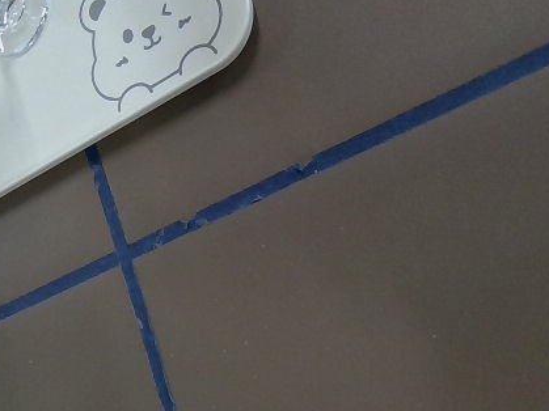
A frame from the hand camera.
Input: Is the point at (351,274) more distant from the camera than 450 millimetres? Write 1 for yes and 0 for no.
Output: 0
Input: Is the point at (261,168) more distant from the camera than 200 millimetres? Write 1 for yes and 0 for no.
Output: 1
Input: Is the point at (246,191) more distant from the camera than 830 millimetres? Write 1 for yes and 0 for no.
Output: 0
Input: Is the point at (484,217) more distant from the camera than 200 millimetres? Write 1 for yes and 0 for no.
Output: 1
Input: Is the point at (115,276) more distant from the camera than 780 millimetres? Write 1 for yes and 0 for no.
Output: 0
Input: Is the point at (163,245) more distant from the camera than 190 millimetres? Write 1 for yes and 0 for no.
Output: 1
